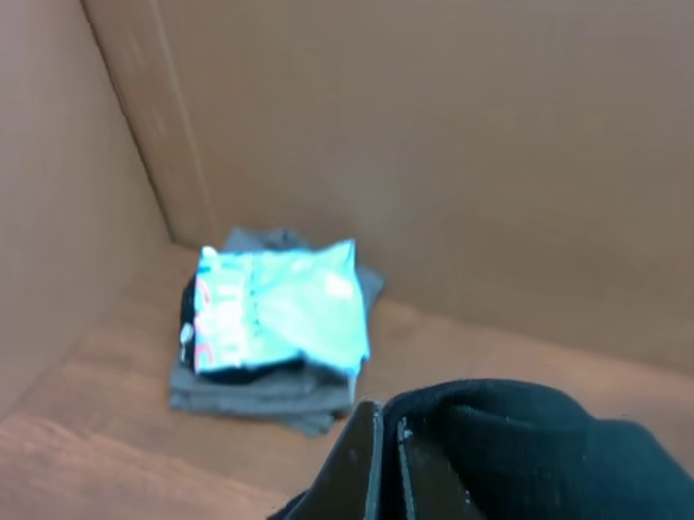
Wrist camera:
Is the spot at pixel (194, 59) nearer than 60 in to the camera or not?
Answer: Yes.
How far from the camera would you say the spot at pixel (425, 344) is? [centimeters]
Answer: Around 78.9 cm.
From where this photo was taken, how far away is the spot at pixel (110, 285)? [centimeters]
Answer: Around 81.0 cm.
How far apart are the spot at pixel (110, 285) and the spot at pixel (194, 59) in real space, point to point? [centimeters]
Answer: Around 39.7 cm.
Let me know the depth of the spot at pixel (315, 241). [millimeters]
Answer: Around 808 mm.
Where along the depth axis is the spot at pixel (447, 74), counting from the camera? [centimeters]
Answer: Around 54.3 cm.
